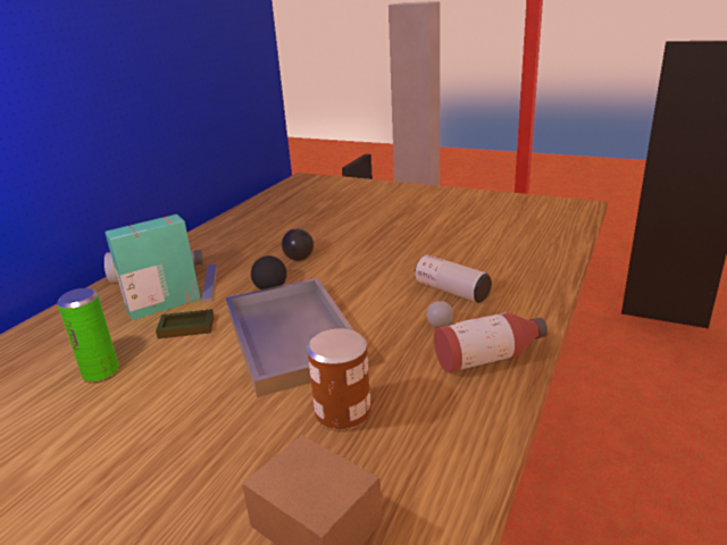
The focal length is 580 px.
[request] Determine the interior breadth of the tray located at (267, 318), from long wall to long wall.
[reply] approx. 150 millimeters
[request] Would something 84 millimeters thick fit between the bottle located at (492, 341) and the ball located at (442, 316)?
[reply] nope
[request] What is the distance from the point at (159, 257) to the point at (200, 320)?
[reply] approx. 132 millimeters
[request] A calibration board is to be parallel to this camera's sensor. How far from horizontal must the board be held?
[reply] approx. 63°
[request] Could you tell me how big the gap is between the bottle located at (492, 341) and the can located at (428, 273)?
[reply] approx. 106 millimeters
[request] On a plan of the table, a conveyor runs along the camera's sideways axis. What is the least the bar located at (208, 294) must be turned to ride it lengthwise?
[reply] approx. 81°
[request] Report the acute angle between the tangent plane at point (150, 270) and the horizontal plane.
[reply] approx. 90°
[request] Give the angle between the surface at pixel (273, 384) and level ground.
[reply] approx. 90°
